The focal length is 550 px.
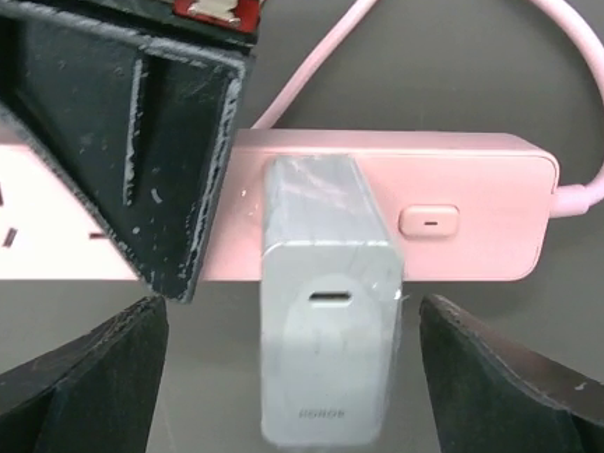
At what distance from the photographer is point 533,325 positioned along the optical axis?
0.199 m

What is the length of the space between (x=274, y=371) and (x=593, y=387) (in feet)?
0.189

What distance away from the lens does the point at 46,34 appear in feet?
0.412

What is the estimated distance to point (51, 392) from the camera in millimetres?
83

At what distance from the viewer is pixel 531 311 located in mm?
201

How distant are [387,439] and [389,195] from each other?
0.107 m

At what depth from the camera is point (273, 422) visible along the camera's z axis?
0.117 m

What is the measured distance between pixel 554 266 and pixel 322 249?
133 mm

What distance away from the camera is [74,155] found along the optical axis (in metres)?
0.140

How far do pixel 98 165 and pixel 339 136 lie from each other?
0.069m

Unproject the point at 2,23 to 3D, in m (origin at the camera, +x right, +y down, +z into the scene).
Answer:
(-0.069, -0.047, 0.124)

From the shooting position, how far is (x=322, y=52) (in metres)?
0.266

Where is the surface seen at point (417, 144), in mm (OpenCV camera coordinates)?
(33, -24, 160)

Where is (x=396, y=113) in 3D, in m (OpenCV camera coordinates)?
(0.042, -0.050, 0.245)

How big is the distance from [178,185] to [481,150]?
8.6 cm

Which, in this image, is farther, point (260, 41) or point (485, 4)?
point (260, 41)

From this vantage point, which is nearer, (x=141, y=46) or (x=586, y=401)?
(x=586, y=401)

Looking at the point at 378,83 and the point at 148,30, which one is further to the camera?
the point at 378,83

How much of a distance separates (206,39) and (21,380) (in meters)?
0.080

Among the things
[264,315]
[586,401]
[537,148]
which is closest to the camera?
[586,401]

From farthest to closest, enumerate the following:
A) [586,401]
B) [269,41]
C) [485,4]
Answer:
[269,41] > [485,4] > [586,401]

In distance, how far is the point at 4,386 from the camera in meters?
0.085

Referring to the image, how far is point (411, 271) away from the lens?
0.567 ft
